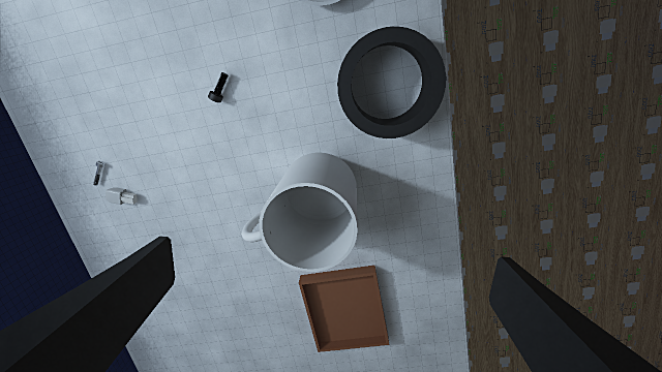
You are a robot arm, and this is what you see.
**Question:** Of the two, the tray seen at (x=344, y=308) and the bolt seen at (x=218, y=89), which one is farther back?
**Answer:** the tray

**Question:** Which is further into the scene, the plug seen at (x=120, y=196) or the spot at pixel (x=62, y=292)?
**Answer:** the spot at pixel (x=62, y=292)

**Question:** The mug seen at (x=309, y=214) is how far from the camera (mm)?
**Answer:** 410 mm

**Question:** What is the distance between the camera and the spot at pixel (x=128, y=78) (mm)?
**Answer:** 372 mm

